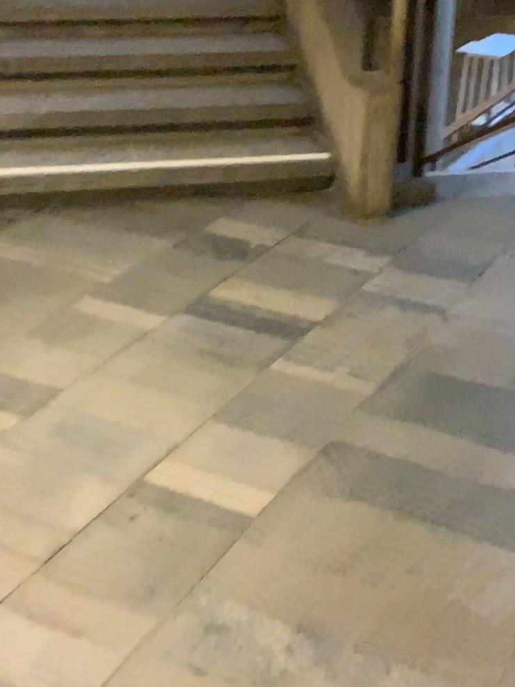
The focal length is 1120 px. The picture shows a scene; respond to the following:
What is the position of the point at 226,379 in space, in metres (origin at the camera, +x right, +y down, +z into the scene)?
(-0.08, 0.10, 3.02)

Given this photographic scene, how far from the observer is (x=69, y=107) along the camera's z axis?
439 cm

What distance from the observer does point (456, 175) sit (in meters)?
4.50

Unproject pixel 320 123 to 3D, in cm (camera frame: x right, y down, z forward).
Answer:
(25, -87, 437)

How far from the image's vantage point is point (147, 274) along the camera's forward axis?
361 centimetres

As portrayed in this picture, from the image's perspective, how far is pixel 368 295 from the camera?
138 inches

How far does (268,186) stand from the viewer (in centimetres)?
431

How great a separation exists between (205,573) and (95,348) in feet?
3.41

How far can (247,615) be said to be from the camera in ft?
7.14

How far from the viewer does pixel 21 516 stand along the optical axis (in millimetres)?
2444

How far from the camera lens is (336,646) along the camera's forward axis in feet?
6.89

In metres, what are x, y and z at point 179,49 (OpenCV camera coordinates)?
(-0.34, -1.26, 4.71)

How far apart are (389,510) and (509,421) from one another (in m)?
0.52

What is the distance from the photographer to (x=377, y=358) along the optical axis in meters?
3.14
